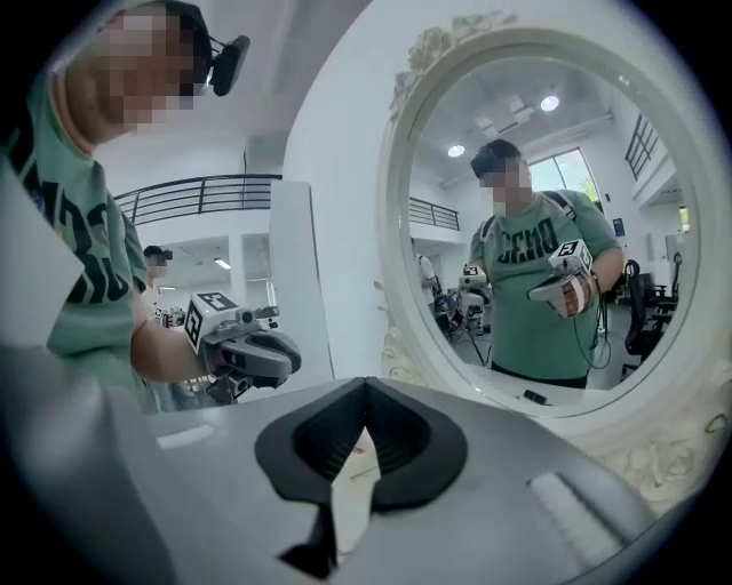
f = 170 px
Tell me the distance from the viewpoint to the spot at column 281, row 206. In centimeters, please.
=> approximately 91.8 cm
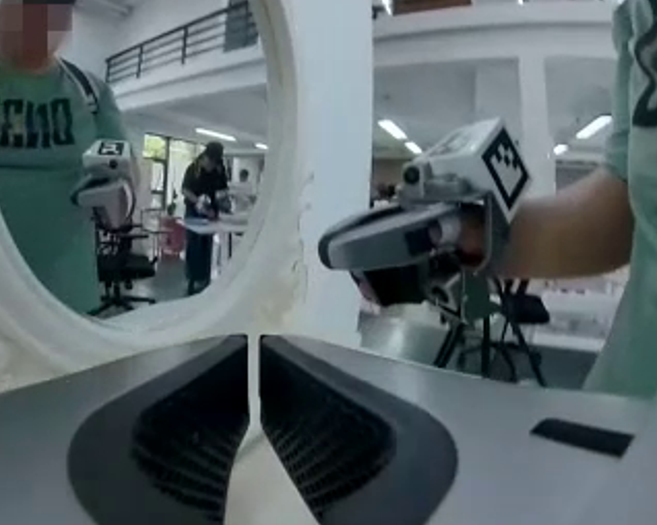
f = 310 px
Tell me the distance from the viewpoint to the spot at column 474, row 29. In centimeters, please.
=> approximately 229.3 cm
